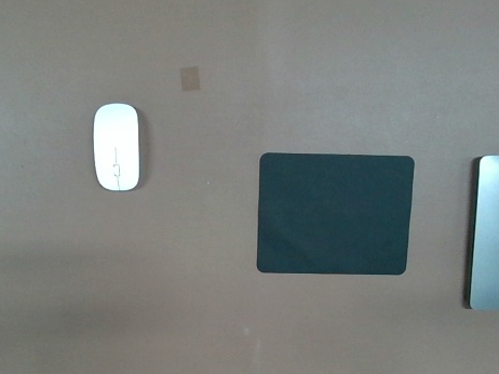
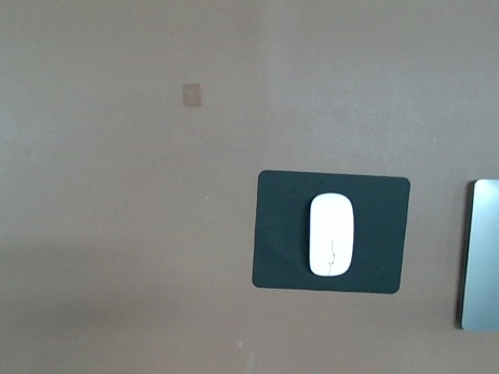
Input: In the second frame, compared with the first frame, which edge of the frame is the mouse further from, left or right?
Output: left
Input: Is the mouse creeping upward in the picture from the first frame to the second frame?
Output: no
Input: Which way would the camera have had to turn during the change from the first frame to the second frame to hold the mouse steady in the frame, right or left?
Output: right
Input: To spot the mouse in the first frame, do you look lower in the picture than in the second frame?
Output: no
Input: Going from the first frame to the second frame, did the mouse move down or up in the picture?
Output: down
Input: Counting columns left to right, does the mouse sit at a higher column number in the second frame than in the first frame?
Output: yes
